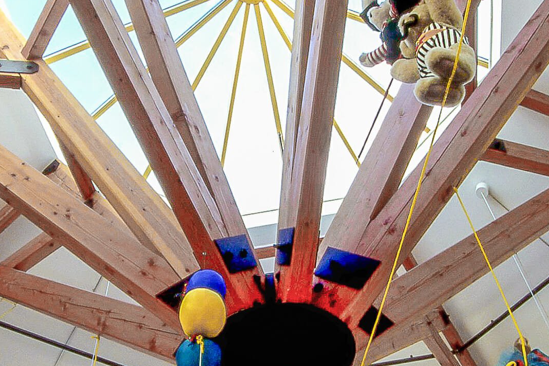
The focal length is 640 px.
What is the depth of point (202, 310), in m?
3.090
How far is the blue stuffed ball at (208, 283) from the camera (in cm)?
329.9
